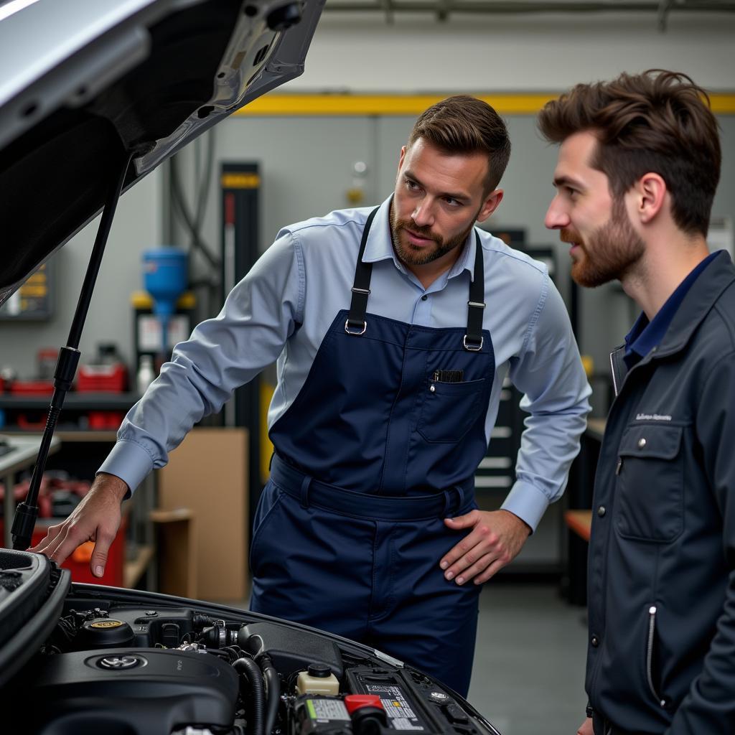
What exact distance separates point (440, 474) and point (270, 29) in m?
0.97

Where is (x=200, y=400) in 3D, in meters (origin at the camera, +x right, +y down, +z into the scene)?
(-0.31, 0.06, 1.68)

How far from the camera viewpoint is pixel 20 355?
16.1 ft

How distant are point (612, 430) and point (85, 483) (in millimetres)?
3257

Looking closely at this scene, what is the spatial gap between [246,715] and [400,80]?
4522 mm

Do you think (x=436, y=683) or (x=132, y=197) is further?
(x=132, y=197)

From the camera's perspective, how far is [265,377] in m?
4.87

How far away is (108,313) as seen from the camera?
492 centimetres

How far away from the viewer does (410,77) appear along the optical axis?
200 inches

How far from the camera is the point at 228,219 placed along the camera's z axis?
468cm

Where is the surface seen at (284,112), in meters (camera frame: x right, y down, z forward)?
(-0.45, -1.39, 4.93)

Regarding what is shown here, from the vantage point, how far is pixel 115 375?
4.55 metres

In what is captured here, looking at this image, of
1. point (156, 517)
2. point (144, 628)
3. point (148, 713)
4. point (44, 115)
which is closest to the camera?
point (44, 115)

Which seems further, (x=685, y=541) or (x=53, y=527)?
(x=53, y=527)

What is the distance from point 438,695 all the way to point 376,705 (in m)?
0.18

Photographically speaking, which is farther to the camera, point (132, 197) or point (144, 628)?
point (132, 197)

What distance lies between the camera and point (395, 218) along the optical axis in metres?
1.71

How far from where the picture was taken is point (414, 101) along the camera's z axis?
4914 millimetres

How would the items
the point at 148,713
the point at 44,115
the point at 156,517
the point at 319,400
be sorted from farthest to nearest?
the point at 156,517, the point at 319,400, the point at 148,713, the point at 44,115

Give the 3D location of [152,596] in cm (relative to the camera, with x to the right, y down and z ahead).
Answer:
(-33, 35, 138)

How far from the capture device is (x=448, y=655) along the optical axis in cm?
171

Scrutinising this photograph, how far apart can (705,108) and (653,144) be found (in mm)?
90

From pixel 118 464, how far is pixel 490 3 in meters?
4.15
